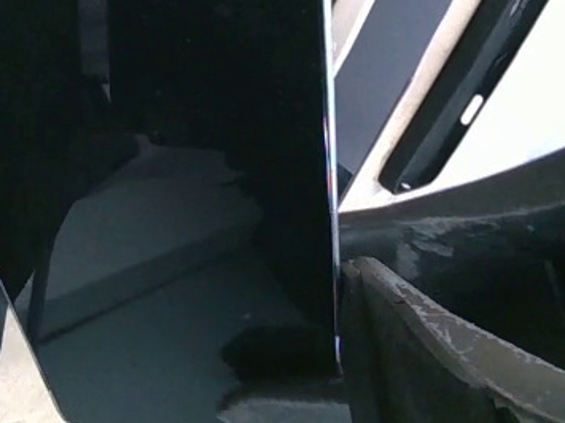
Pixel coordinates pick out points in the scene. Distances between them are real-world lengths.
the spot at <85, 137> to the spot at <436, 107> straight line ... 280 mm.
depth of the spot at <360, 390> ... 135 mm.
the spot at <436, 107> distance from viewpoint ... 368 mm.
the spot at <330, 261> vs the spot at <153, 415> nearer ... The spot at <330, 261>.
